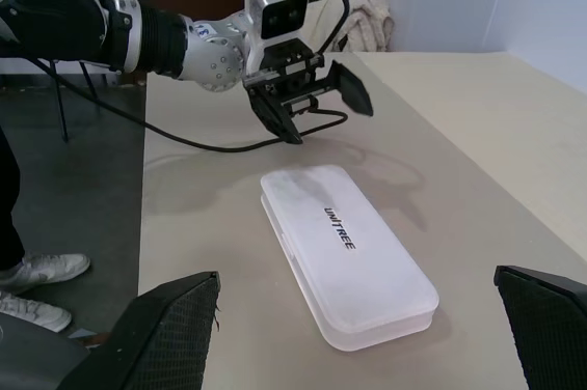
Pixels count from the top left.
(1) Depth reading at the case? (in cm)
Solution: Approx. 33.3cm
(2) Determine whether the case is narrower than 20cm. (yes/no)
Solution: Yes
